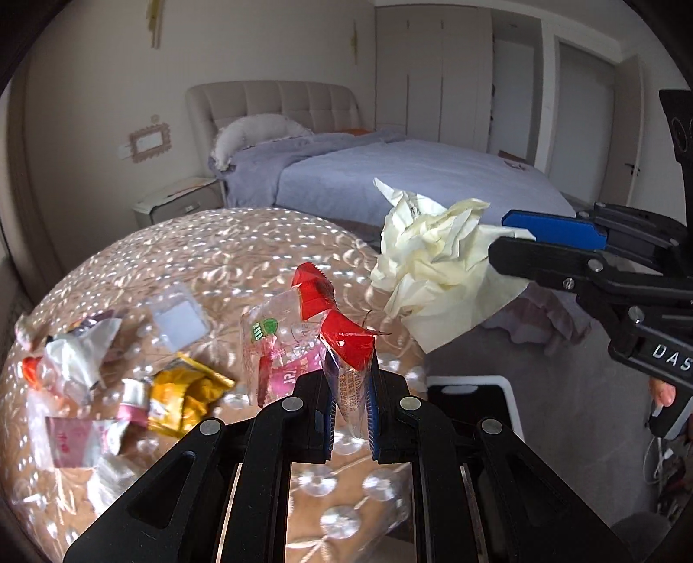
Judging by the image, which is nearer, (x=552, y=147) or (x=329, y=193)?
(x=329, y=193)

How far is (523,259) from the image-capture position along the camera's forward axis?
93 mm

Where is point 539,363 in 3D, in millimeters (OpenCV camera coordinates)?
(735, 282, 802)

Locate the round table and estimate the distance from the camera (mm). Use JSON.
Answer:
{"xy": [243, 256], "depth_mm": 383}

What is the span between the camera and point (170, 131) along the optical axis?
113.3cm

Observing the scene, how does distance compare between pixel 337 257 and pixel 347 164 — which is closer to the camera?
pixel 337 257

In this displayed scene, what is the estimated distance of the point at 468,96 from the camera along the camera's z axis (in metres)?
2.27

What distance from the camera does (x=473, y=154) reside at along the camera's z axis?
5.364 ft

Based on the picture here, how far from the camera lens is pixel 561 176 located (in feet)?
7.66

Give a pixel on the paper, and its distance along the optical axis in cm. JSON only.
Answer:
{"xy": [438, 269], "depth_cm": 11.3}

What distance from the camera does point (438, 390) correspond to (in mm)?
495

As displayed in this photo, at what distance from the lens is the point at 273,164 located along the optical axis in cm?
112.7

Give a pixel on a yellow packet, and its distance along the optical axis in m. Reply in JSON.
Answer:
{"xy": [186, 394], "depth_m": 0.173}

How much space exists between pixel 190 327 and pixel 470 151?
7.377ft

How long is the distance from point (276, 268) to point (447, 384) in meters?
0.39

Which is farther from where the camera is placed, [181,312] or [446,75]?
[446,75]

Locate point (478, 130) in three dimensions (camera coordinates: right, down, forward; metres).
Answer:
(1.548, -1.891, 2.462)

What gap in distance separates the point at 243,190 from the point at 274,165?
0.794ft

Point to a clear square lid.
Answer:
(178,323)

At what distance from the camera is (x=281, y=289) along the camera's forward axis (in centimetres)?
31.9

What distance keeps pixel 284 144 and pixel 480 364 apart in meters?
1.52
